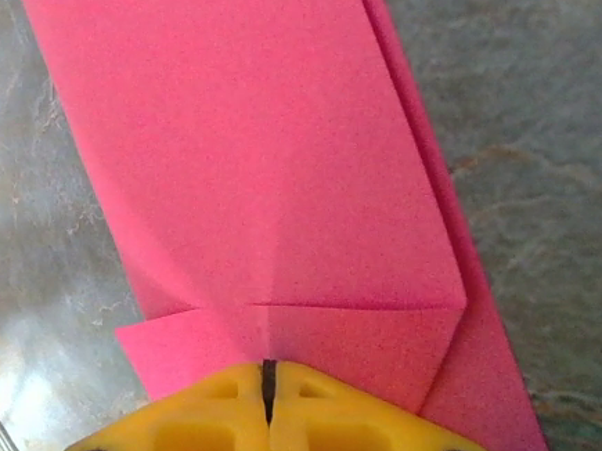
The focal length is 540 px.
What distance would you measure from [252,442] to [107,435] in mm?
18

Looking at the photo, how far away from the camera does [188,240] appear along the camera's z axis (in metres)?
0.105

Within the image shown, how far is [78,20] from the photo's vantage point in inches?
4.44

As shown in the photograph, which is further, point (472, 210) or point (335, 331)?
point (335, 331)

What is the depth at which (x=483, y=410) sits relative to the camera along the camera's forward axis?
0.212 ft

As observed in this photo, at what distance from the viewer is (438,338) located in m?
0.066

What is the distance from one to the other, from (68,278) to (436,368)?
151mm

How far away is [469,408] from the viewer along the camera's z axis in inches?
2.60

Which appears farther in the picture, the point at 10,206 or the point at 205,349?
the point at 10,206

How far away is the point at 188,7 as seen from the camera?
8.2cm

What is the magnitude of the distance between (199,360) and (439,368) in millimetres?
64

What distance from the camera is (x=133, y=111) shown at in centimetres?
10.6

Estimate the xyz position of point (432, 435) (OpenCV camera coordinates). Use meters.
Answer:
(0.016, 0.026, 0.070)

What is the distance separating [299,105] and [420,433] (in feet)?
0.146

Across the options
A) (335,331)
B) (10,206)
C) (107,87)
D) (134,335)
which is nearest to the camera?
(335,331)

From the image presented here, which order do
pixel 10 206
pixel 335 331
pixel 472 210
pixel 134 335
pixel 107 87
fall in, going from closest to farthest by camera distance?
pixel 472 210 < pixel 335 331 < pixel 107 87 < pixel 134 335 < pixel 10 206

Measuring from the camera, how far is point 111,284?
0.151 meters

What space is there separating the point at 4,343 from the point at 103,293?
0.247m

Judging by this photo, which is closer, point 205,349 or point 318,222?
point 318,222

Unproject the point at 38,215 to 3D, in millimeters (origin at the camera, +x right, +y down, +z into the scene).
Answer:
(-95, -4, 190)

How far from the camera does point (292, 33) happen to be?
0.220 feet

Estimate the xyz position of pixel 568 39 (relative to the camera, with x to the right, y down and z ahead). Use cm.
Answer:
(2.2, -1.5, 4.5)

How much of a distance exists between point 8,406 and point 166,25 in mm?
464
